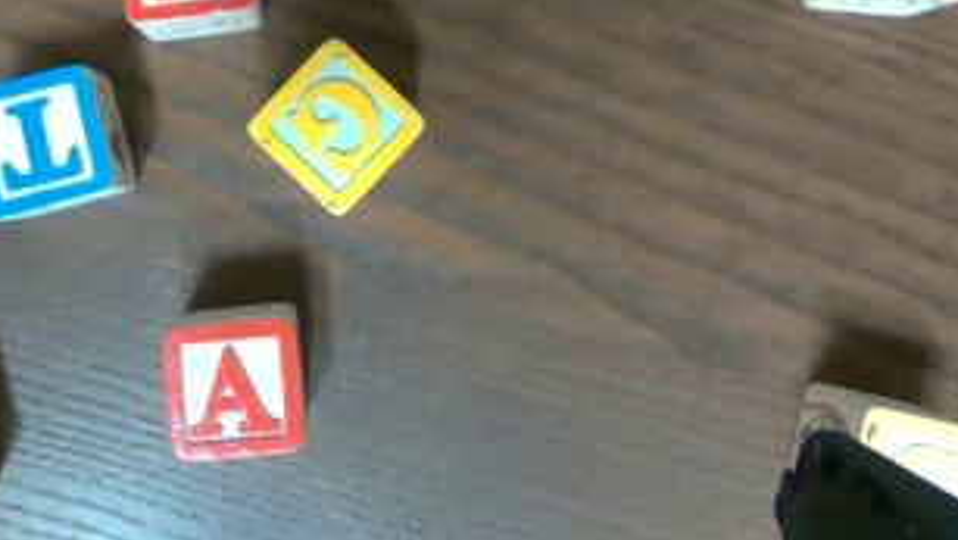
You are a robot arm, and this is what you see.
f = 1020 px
**Question:** What would you say the width of the block located at 338,126 is?
[A] 30 mm
[B] 17 mm
**Answer:** A

**Question:** What's the distance to the block located at 338,126 from the camera position?
[A] 369 mm
[B] 232 mm
**Answer:** B

